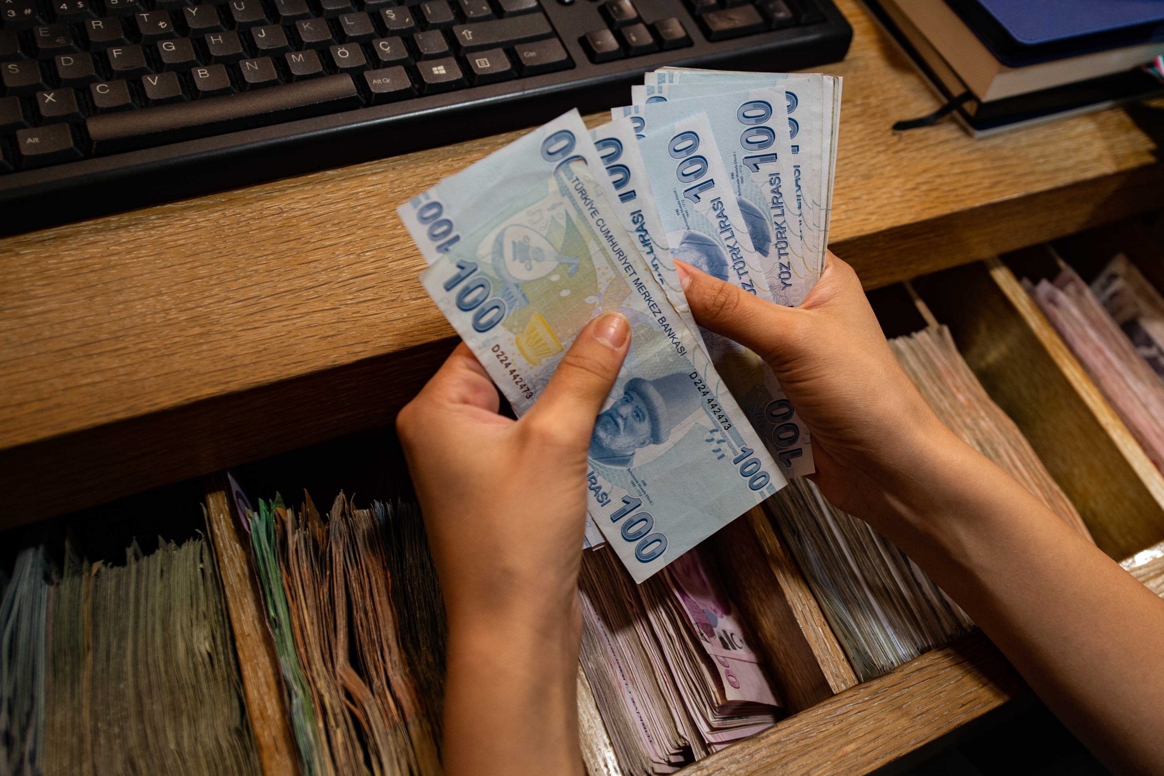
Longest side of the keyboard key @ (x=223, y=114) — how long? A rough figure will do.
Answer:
Approx. 108 millimetres.
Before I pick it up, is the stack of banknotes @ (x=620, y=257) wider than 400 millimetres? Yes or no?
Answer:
No.
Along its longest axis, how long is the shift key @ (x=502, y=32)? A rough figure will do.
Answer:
Approx. 43 millimetres.
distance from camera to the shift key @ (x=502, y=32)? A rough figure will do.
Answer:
Approx. 388 millimetres.
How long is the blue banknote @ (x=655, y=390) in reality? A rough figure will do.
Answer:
Approx. 153 millimetres.
